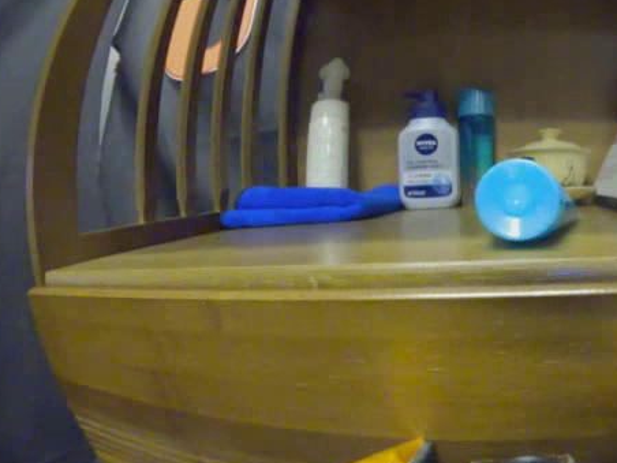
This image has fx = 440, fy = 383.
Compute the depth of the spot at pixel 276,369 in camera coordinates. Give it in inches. Depth: 6.2 inches.
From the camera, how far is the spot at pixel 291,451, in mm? Approximately 166 millimetres.
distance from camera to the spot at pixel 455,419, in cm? 13.0 centimetres, roughly.
